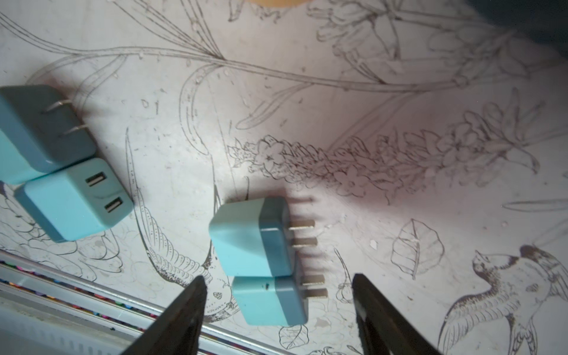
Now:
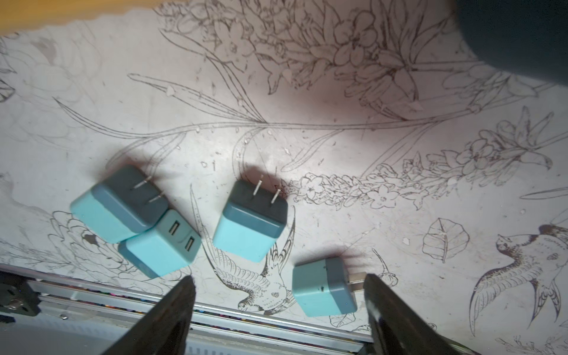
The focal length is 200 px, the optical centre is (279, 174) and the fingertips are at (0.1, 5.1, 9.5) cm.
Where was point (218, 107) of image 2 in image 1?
[167, 28]
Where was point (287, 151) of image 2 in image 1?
[245, 102]
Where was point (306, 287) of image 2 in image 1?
[247, 283]
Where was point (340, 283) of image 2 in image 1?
[290, 282]
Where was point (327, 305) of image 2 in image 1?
[271, 311]
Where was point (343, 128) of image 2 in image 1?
[312, 82]
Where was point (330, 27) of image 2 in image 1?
out of view
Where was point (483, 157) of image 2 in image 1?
[465, 147]
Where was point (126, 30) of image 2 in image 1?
out of view
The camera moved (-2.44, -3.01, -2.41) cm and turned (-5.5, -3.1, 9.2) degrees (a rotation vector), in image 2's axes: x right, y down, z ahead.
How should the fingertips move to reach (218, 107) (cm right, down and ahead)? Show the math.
Match in image 1: (167, 28)
Lens distortion: small
With the camera's turn undone = (167, 28) rotated by (5.5, 3.1, -9.2) degrees = (149, 22)
Disparity in y = 22 - 107 = -85 px
Pixels from centre = 22 - 174 = -152 px
Depth = (focal length × move down - pixels from centre × move ahead) / disparity = (200 × (-3.01) - (-152) × (-2.41)) / (-85) = (-602 - 366.32) / (-85) = -968.32 / (-85) = 11.4 cm
Right of the camera ≈ -3.5 cm
Down from the camera ≈ -3.6 cm
From the fingertips = (right, down, depth) - fingertips = (-3.5, -3.6, 11.4) - (0.1, 5.1, 9.5) = (-3.6, -8.7, 1.9) cm
Would the fingertips close on that exact spot? no
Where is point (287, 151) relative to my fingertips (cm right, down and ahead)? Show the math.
Match in image 1: (245, 102)
Lens distortion: small
With the camera's turn undone = (245, 102) rotated by (5.5, 3.1, -9.2) degrees = (242, 86)
Disparity in y = 86 - 151 = -65 px
Pixels from centre = 86 - 174 = -88 px
Depth = (focal length × move down - pixels from centre × move ahead) / disparity = (200 × (-3.01) - (-88) × (-2.41)) / (-65) = (-602 - 212.08) / (-65) = -814.08 / (-65) = 12.5 cm
Right of the camera = (x - centre x) × depth / focal length = (287 - 279) × 12.5 / 200 = 0.5 cm
Down from the camera = (y - centre y) × depth / focal length = (151 - 174) × 12.5 / 200 = -1.4 cm
From the fingertips = (right, down, depth) - fingertips = (0.5, -1.4, 12.5) - (0.1, 5.1, 9.5) = (0.4, -6.5, 3.0) cm
Would the fingertips close on that exact spot? no
